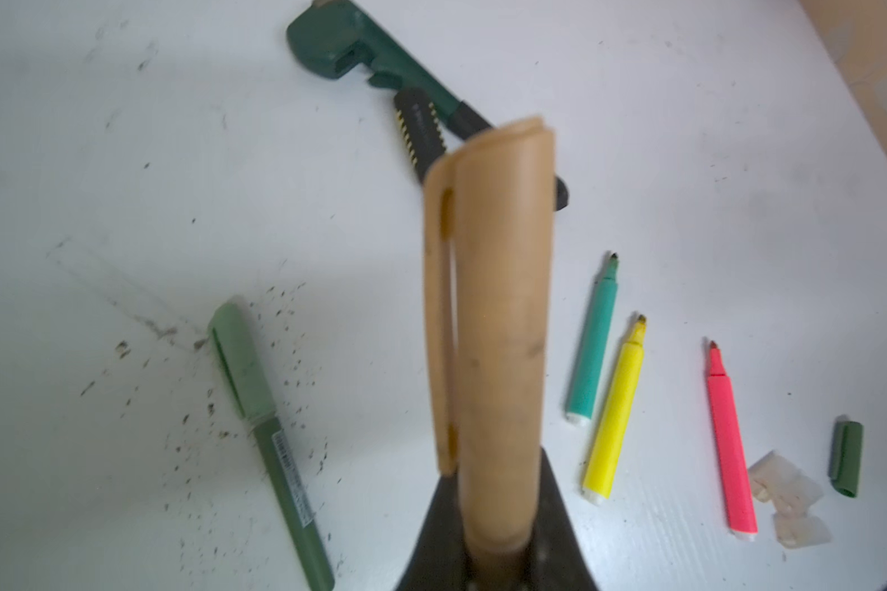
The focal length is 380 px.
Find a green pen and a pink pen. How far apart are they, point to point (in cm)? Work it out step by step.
Green pen: pixel (593, 341), depth: about 25.3 cm
Pink pen: pixel (719, 387), depth: about 27.5 cm
Difference across the image: about 10.5 cm
Depth difference = 27.5 - 25.3 = 2.2 cm
Distance = sqrt(difference across the image^2 + depth difference^2) = sqrt(10.5^2 + 2.2^2) = 10.7 cm
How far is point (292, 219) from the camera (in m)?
0.227
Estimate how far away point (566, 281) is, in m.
0.274
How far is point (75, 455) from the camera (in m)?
0.165
